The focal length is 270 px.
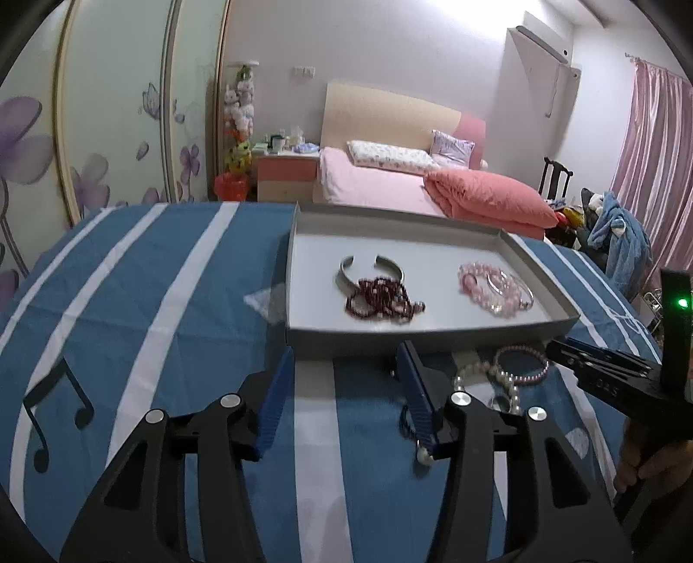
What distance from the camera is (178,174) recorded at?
1.30 m

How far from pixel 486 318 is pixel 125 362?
0.34m

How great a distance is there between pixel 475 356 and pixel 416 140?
226.5cm

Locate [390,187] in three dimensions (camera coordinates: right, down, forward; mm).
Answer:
(263, -548, 1479)

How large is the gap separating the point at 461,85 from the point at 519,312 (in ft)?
8.17

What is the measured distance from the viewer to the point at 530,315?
0.27 metres

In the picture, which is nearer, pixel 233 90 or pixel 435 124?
pixel 233 90

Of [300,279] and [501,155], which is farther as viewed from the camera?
[501,155]

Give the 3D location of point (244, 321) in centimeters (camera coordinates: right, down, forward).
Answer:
(-8.5, 3.4, 21.1)

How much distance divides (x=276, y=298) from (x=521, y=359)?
24.7cm

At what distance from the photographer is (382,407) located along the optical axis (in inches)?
6.68

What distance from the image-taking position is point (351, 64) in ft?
5.34

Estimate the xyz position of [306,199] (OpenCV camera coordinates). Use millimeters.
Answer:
(-301, -624, 1973)

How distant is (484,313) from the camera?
0.26 metres

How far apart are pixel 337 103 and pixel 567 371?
7.223 ft

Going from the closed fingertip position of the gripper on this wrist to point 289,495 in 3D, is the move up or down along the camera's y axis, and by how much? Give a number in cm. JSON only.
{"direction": "down", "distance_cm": 8.7}

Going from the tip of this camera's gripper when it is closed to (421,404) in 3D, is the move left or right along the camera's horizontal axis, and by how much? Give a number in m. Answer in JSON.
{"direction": "right", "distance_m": 0.025}

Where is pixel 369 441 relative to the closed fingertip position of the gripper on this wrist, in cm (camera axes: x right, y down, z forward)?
(1.5, 6.7, 1.8)

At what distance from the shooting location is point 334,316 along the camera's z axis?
230 millimetres

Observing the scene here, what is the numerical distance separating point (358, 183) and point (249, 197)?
1.02m

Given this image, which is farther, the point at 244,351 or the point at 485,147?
the point at 485,147

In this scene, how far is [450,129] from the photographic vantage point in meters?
1.97

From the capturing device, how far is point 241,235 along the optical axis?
1.031 ft

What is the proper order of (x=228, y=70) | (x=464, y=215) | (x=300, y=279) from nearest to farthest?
(x=300, y=279) → (x=464, y=215) → (x=228, y=70)

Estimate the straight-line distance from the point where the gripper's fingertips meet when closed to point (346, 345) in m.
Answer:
0.05

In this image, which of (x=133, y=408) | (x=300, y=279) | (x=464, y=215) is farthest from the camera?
(x=464, y=215)

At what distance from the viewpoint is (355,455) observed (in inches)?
5.52
